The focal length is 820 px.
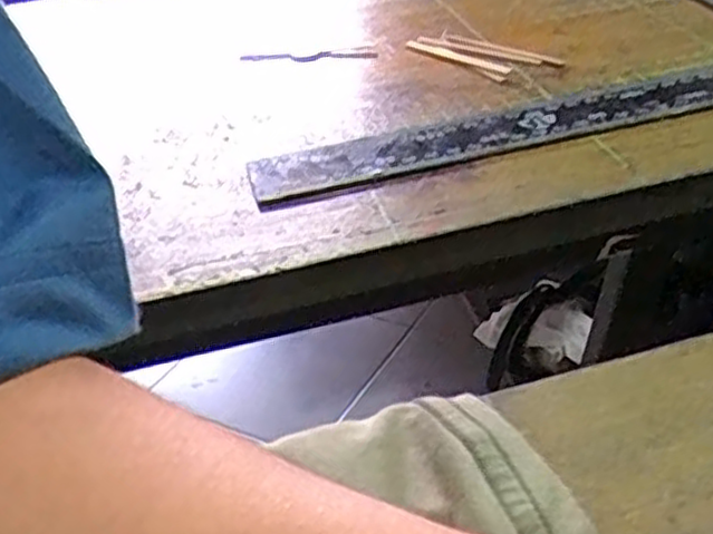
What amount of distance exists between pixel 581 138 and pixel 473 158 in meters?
0.05

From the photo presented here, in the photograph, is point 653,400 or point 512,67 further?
point 512,67

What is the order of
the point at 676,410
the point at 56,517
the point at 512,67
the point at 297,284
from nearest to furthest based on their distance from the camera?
the point at 56,517
the point at 676,410
the point at 297,284
the point at 512,67

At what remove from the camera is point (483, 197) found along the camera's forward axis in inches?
12.84

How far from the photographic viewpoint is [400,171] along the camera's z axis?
354 mm

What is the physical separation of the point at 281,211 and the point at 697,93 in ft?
0.66

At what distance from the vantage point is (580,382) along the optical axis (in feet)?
0.77

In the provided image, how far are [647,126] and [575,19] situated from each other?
14.5 centimetres

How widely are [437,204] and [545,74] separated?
0.14 meters

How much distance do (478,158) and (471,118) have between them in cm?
4.4

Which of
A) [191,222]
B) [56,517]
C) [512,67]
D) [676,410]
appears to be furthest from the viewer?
[512,67]

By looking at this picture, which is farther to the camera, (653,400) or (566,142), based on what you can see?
(566,142)

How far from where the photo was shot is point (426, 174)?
34.9 centimetres

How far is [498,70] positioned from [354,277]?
0.18m

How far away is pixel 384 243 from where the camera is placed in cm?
31.4

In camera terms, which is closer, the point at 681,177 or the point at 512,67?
the point at 681,177

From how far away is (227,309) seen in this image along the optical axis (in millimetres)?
319

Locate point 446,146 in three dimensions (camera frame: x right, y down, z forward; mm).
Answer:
(40, -53, 360)

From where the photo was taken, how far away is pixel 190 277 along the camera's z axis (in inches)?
12.26

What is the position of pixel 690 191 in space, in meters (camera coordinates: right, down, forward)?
(0.137, -0.031, 0.328)

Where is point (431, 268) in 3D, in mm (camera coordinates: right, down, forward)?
(29, 0, 318)

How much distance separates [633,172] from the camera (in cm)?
33.7

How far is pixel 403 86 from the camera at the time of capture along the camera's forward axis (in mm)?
436
